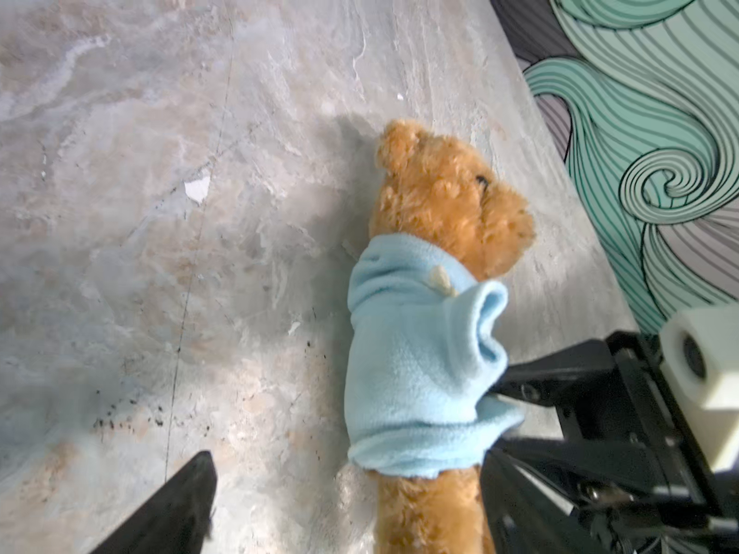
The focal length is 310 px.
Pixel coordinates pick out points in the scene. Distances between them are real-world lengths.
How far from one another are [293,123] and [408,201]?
130 millimetres

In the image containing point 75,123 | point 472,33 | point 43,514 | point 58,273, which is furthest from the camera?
point 472,33

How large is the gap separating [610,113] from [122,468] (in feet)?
2.431

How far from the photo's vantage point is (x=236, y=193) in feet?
0.736

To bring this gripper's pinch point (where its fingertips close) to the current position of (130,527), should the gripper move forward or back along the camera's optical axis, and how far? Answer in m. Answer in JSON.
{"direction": "back", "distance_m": 0.034}

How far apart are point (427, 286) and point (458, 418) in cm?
6.9

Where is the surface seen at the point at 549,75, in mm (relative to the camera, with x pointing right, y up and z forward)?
(318, 335, 585)

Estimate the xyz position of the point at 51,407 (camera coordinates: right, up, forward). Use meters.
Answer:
(-0.161, -0.061, 0.144)

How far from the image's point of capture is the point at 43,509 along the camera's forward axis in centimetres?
13.4

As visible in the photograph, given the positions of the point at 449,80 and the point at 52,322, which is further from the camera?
the point at 449,80

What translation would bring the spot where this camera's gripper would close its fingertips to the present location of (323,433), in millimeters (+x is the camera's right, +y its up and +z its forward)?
(-26, -50, 122)

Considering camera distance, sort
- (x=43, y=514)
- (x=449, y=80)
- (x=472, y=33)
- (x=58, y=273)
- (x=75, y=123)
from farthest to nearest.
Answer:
(x=472, y=33) > (x=449, y=80) > (x=75, y=123) > (x=58, y=273) > (x=43, y=514)

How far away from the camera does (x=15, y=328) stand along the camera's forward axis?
14.4 cm

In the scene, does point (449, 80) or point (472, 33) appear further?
point (472, 33)

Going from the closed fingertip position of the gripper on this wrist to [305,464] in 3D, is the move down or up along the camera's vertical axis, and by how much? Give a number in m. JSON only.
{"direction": "down", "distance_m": 0.064}

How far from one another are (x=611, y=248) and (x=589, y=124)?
0.681 feet

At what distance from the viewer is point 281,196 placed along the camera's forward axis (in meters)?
0.244

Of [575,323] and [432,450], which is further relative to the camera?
[575,323]

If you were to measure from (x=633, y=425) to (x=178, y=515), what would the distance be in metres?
0.221

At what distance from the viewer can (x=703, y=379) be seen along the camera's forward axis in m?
0.148

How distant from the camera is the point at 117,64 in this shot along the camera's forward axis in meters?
0.202

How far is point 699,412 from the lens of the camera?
0.566 ft

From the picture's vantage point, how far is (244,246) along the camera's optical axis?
21.7 cm

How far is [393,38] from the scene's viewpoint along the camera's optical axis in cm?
37.8

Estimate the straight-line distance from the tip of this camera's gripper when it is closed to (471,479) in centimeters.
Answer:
10.1

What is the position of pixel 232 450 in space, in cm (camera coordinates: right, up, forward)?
(-8.4, -9.9, 18.2)

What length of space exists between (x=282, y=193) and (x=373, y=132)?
0.417ft
